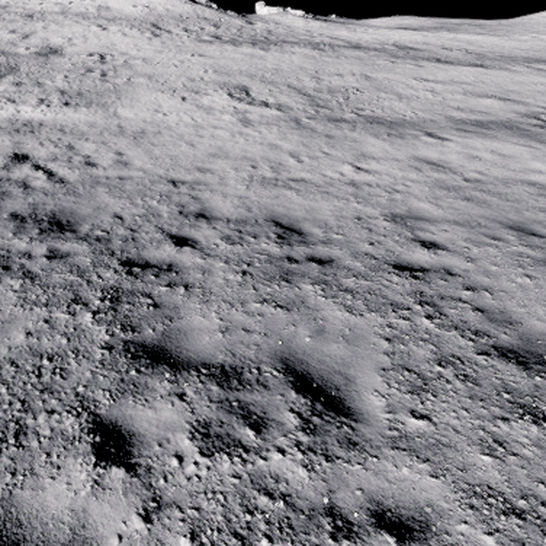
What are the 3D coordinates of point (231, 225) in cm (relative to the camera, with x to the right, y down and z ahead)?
(-76, -90, 838)

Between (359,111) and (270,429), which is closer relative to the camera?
(270,429)

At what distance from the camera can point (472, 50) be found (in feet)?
103

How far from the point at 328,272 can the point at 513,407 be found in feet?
9.63

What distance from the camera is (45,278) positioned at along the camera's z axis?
6.47m

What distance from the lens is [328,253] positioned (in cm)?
752

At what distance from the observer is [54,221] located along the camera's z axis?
8.26m

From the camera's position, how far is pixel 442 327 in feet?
19.2

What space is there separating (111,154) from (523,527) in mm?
11621

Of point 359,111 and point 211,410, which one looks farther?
point 359,111

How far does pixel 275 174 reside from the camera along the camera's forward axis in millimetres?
11165

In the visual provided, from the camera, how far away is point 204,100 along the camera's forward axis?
57.9ft

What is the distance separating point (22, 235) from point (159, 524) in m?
5.87

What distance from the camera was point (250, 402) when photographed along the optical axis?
462 cm

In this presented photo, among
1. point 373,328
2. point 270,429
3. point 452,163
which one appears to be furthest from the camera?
point 452,163

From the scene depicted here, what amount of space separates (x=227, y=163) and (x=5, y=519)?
954cm

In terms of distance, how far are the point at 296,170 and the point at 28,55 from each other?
2128 centimetres

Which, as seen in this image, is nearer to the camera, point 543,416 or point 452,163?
point 543,416

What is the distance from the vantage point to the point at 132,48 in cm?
2672

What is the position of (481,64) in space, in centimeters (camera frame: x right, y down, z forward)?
(1212, -1222, 2620)

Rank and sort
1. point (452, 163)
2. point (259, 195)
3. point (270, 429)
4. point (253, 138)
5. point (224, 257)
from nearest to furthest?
point (270, 429) < point (224, 257) < point (259, 195) < point (452, 163) < point (253, 138)

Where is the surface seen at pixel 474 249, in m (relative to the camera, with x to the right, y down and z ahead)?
(3.28, -0.45, 7.84)

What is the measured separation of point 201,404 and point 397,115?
1495 cm
